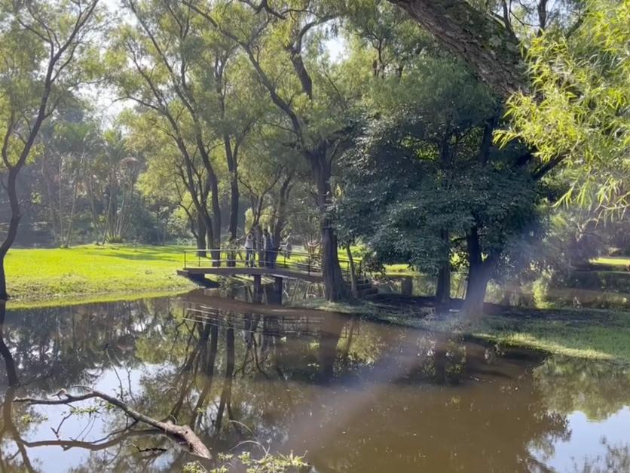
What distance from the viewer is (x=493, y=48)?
449 cm

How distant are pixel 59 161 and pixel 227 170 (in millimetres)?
21394

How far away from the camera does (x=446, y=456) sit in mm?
7177

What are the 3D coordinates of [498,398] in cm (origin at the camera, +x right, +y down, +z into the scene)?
(334, 295, 982)

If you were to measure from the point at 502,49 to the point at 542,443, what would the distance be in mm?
5791

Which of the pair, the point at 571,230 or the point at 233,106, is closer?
the point at 233,106

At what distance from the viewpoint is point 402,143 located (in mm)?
18471

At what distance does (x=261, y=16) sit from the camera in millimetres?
20706

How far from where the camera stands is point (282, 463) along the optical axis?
679 cm

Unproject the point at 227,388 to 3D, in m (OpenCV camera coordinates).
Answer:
(-1.66, 2.87, 10.35)

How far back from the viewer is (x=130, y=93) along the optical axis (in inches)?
1010

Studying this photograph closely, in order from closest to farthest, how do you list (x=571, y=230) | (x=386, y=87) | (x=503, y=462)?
(x=503, y=462) → (x=386, y=87) → (x=571, y=230)

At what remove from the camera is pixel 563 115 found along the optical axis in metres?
3.61

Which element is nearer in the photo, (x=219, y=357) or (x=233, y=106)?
(x=219, y=357)

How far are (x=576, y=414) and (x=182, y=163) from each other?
2770 cm

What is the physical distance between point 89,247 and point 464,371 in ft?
116

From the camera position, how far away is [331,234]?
21.1 meters

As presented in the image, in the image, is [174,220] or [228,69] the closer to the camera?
[228,69]

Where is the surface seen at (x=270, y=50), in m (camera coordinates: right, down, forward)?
(-1.78, -7.42, 21.75)

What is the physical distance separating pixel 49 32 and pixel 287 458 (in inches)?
676

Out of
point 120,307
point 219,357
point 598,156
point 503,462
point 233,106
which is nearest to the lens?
point 598,156

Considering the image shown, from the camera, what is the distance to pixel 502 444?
25.0 feet

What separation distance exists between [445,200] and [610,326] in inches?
246
